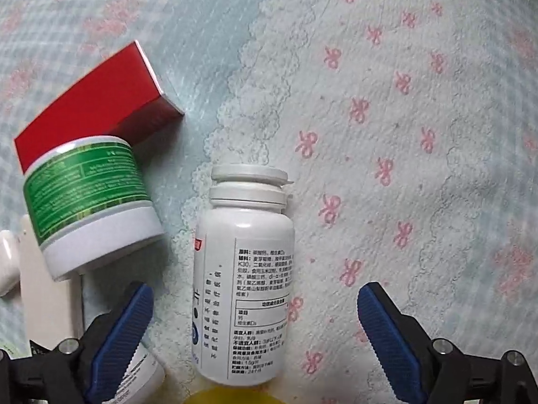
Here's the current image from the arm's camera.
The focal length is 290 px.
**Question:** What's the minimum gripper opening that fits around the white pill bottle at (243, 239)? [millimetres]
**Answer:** 47 millimetres

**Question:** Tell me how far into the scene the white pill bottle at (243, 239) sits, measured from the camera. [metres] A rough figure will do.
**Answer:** 0.13 metres

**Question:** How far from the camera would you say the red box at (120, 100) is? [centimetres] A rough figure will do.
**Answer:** 13 centimetres

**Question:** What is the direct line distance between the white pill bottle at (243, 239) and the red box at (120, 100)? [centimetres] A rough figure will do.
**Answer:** 9 centimetres

